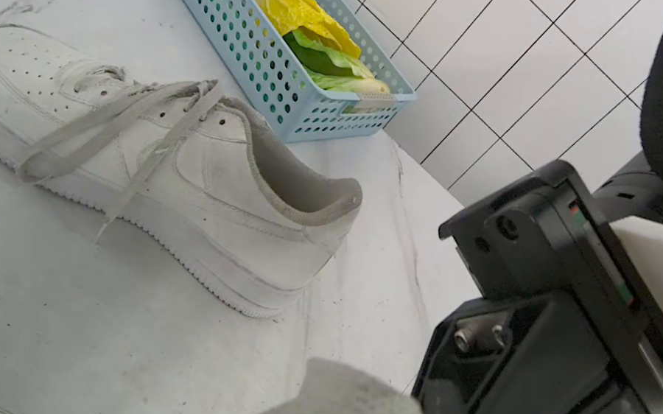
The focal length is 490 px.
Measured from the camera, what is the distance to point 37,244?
1.090 feet

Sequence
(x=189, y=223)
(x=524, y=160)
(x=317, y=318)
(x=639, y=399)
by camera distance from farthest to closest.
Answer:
(x=524, y=160)
(x=317, y=318)
(x=189, y=223)
(x=639, y=399)

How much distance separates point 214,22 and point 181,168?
27.2 centimetres

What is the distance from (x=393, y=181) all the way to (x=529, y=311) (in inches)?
20.01

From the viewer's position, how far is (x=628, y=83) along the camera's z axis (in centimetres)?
59.9

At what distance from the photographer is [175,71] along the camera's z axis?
49.9cm

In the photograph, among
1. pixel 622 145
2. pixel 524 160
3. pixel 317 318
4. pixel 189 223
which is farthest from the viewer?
pixel 524 160

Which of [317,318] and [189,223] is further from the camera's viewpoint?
[317,318]

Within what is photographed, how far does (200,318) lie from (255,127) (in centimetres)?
12.9

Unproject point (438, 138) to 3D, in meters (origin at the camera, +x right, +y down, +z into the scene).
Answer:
(0.168, -0.098, 0.736)

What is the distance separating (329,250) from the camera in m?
0.358

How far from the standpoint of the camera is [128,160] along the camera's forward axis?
1.088 ft

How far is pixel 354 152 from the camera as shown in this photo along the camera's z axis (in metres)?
0.622

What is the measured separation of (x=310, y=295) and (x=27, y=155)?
0.752ft

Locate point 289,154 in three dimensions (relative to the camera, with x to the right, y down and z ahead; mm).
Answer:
(-28, -38, 374)

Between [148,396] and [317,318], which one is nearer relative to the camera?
[148,396]

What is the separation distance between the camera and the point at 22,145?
33.2cm

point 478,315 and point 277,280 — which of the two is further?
point 277,280

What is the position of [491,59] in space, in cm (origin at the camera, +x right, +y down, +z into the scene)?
(22.6, -19.2, 65.1)

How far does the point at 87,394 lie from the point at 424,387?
0.264m

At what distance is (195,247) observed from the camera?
0.358 m

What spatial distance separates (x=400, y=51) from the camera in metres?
0.694

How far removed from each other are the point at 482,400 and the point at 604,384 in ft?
0.101
